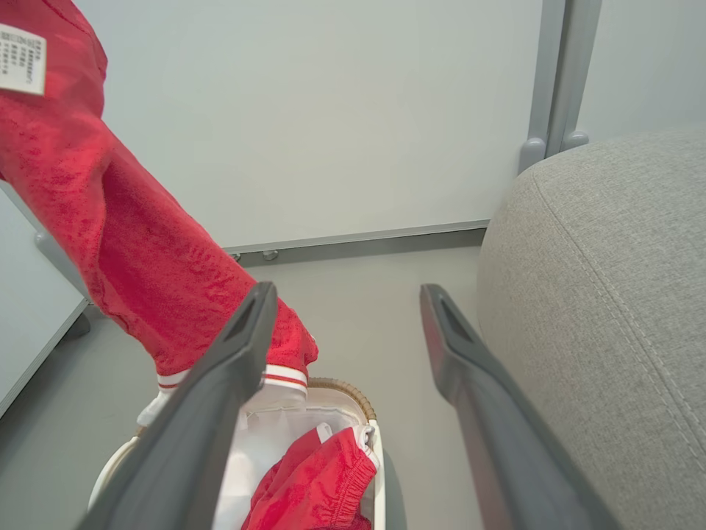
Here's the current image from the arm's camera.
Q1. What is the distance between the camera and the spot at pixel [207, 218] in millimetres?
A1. About 821 millimetres.

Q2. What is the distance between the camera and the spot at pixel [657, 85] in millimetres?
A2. About 600 millimetres.

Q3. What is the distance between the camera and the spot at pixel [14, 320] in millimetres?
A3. About 647 millimetres.

